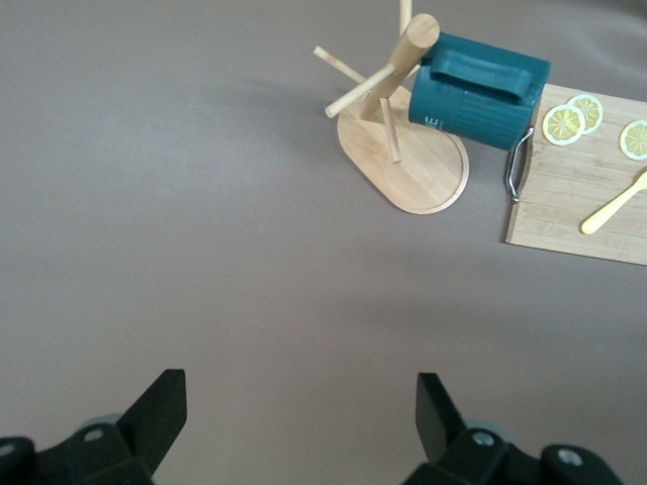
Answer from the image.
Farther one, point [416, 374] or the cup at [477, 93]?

point [416, 374]

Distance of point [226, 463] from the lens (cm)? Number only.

63.7

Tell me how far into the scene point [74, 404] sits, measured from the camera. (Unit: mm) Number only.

612

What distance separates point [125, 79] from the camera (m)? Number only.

0.555

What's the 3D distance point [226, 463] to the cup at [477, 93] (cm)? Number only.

64.4

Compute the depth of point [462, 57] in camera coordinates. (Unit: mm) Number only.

300

